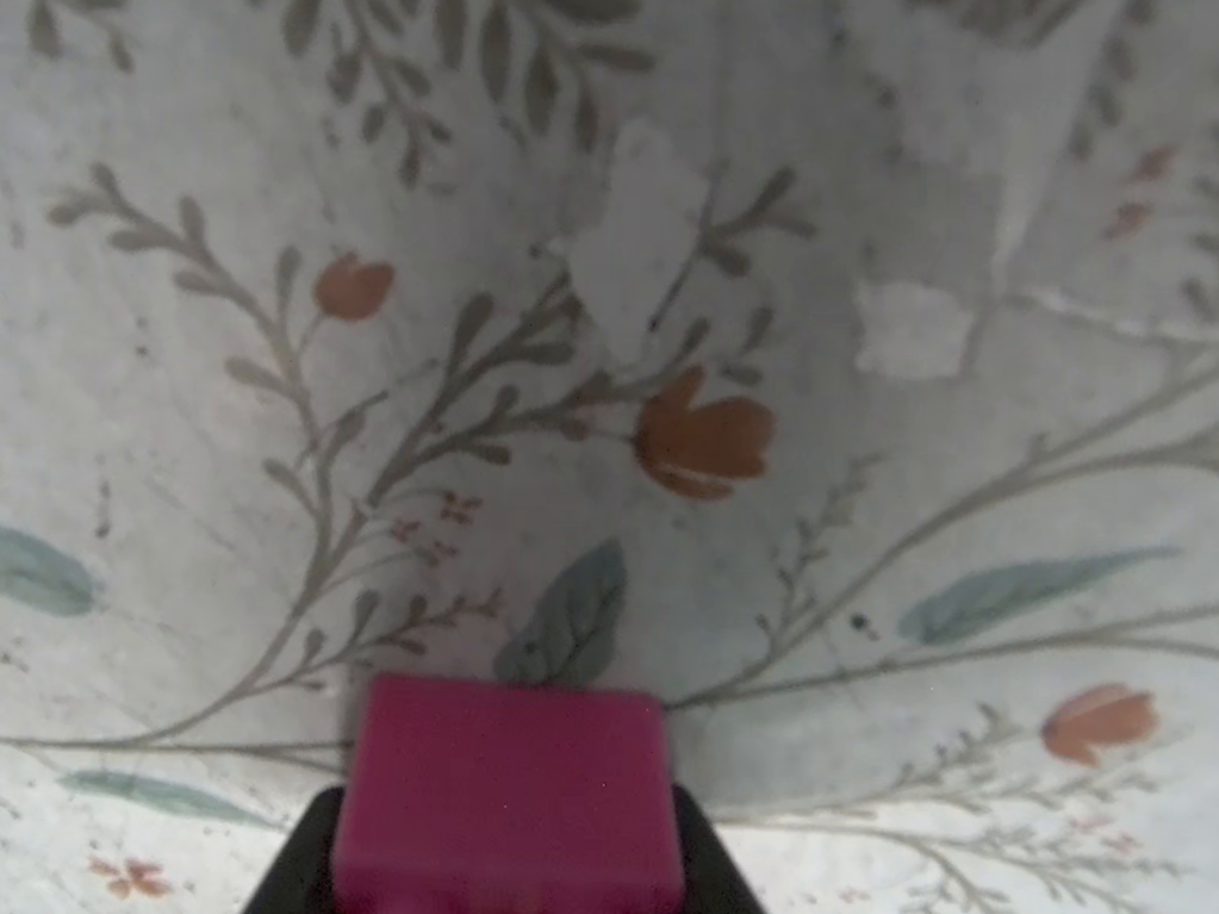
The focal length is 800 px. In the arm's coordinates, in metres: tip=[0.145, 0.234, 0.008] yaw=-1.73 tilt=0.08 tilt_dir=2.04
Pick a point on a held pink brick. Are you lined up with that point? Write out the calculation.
Held pink brick: at (507, 793)
Going straight down, the gripper lands at: (518, 828)
Error right in the picture ≈ 0.000 m
Error up in the picture ≈ 0.019 m
Picture right, in the arm's axes = (cos(yaw), sin(yaw)) = (cos(-1.73), sin(-1.73)) = (-0.159, -0.987)
Picture up, in the arm's axes = (-sin(yaw), cos(yaw)) = (0.987, -0.159)
Move = error right × picture right + error up × picture up = 0.000 × (-0.159, -0.987) + 0.019 × (0.987, -0.159) = (0.019, -0.003) m
New position = tip + move = (0.145, 0.234) + (0.019, -0.003) = (0.164, 0.231) m
Distance to move = √(0.019² + (-0.003)²) = 0.019 m
Lined up (within 0.02 m)? 0.019 < 0.02, so yes
